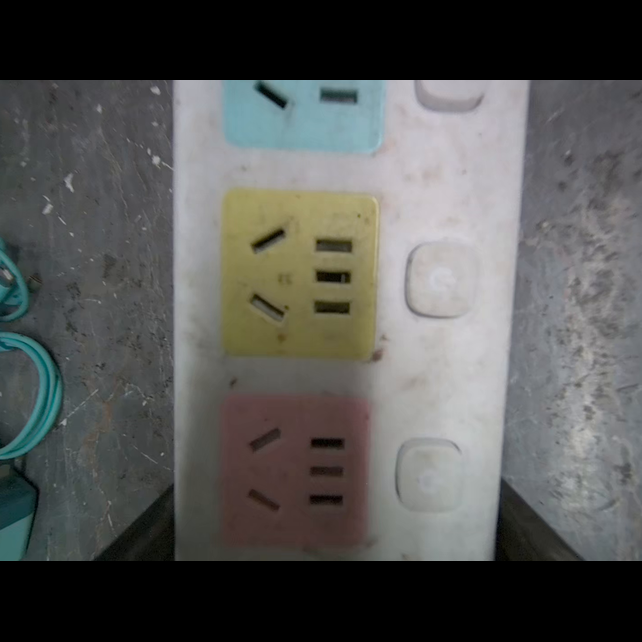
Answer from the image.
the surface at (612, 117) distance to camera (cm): 9.2
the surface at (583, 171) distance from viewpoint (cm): 9.5
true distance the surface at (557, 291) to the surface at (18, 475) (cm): 31.1
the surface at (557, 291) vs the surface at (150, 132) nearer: surface at (557, 291)
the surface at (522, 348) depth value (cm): 10.1
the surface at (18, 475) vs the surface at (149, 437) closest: surface at (149, 437)
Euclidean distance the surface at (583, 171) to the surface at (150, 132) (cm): 20.5
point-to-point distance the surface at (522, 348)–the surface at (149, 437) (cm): 18.1
